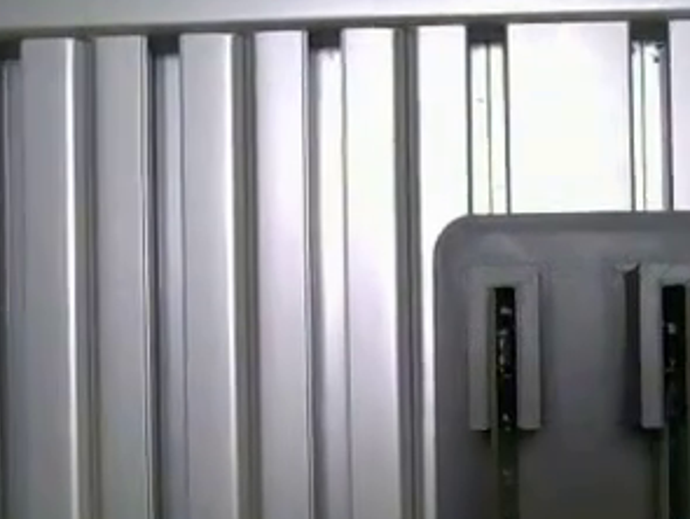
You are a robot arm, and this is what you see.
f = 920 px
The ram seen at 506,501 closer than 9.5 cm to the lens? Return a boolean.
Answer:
False
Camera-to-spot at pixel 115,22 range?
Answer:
It's roughly 24.7 cm from the lens.
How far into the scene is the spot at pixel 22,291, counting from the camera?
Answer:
Its depth is about 24.4 cm.
